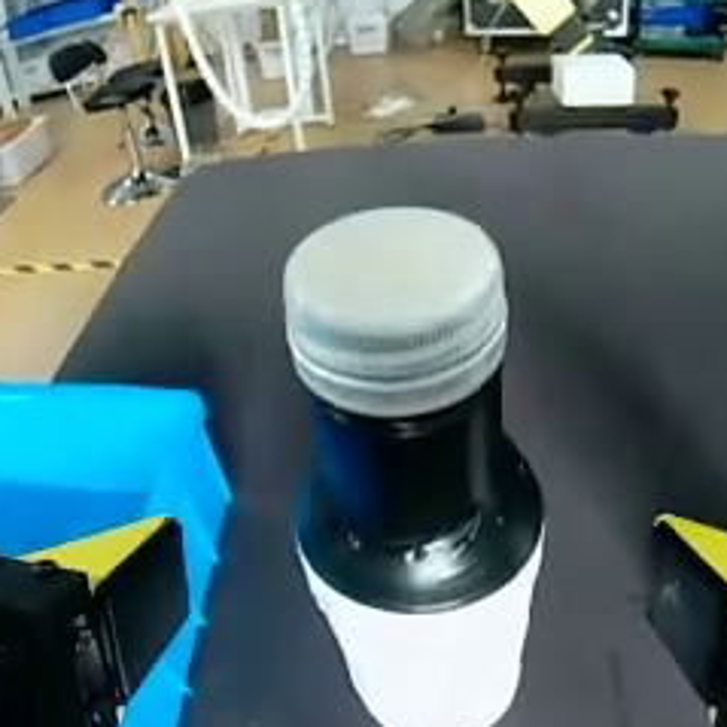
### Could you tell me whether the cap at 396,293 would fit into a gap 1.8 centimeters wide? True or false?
false

